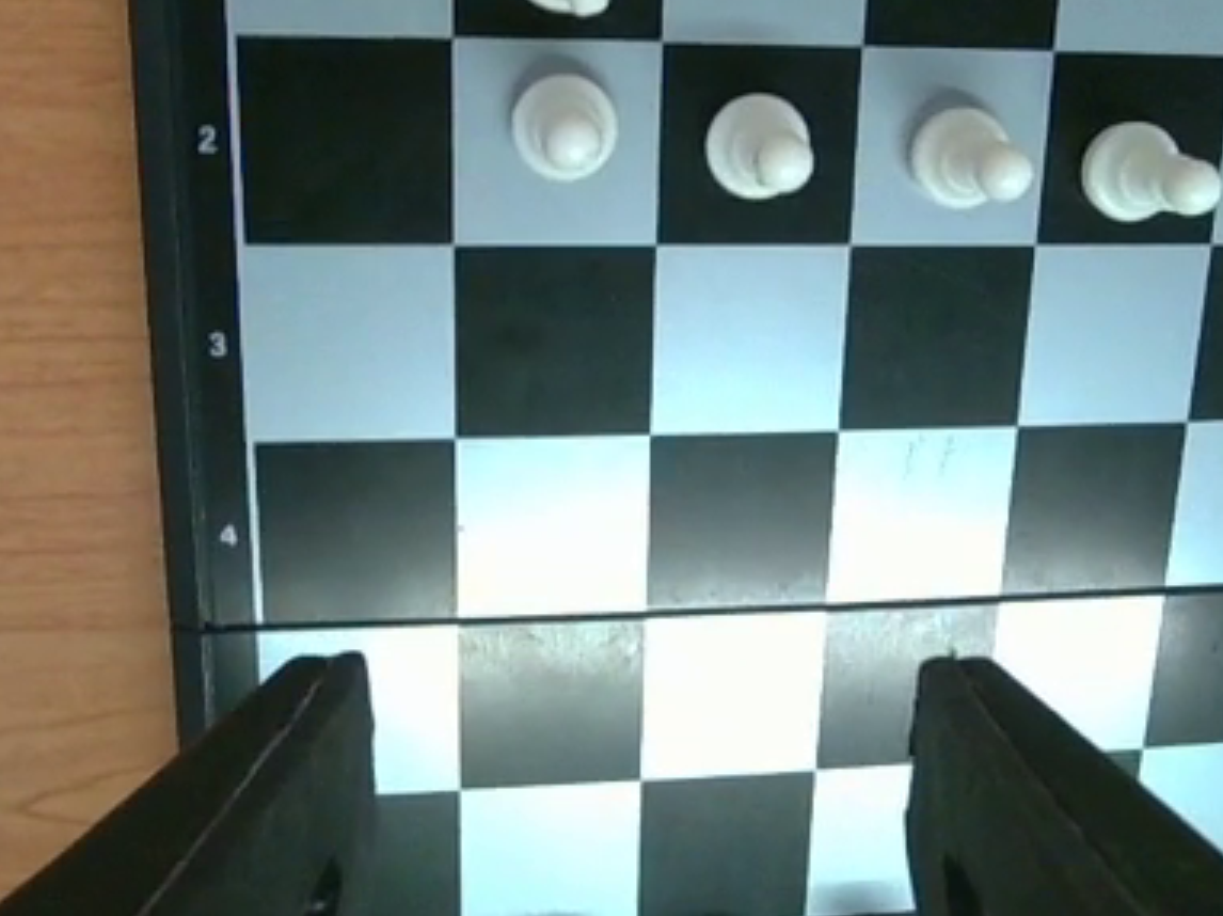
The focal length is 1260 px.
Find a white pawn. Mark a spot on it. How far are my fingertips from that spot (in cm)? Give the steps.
Where the fingertips would meet: pixel (647, 733), depth ~ 9.5 cm
White pawn: pixel (1138, 177), depth ~ 19.5 cm
Ahead = object depth - fingertip depth = 19.5 - 9.5 = 10.0 cm
Right of the fingertips ~ 7.7 cm
Down from the fingertips ~ -5.1 cm
Straight-line distance = sqrt(ahead**2 + right**2 + down**2) = sqrt(10.0**2 + 7.7**2 + (-5.1)**2) = 13.6 cm
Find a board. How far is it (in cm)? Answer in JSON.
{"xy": [638, 459], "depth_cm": 20.6}
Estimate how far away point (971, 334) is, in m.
0.208
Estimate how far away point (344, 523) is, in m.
0.202
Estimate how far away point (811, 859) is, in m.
0.228
